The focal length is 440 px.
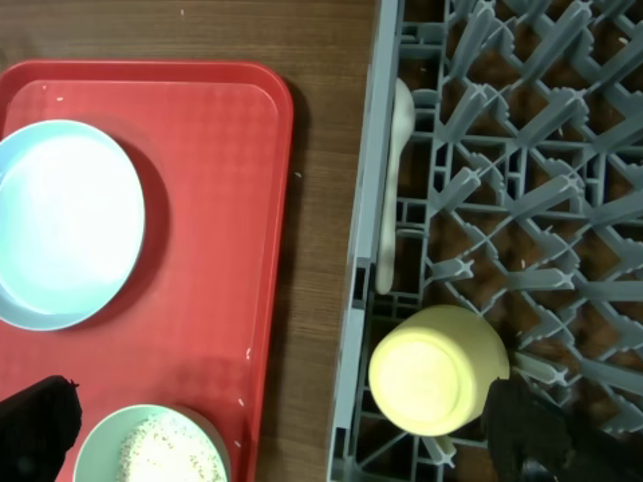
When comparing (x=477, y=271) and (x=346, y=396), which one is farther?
(x=477, y=271)

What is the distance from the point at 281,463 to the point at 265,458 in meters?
0.01

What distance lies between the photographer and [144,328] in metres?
0.35

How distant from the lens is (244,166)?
36.2 centimetres

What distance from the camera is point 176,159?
0.37m

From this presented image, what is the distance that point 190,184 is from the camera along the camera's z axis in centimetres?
36.5

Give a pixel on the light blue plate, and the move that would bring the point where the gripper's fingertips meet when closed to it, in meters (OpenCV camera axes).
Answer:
(52,221), offset (-0.233, -0.052, 0.274)

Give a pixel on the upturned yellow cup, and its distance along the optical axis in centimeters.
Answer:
[437,372], 23.4 centimeters

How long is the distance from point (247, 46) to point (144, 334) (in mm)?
266

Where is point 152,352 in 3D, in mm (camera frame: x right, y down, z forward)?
(-142, 94, 351)

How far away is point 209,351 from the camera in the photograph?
0.35 meters

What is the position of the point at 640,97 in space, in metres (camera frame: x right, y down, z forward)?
(0.218, -0.099, 0.319)

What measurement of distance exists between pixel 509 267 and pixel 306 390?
18.0 cm

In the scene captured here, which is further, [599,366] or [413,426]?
[599,366]

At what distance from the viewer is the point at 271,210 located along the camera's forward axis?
1.152 ft

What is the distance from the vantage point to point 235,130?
36.6 cm

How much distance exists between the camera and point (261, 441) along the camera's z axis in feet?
1.11

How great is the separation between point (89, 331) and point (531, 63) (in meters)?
0.41

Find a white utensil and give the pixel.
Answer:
(390,176)

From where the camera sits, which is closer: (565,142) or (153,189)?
(565,142)
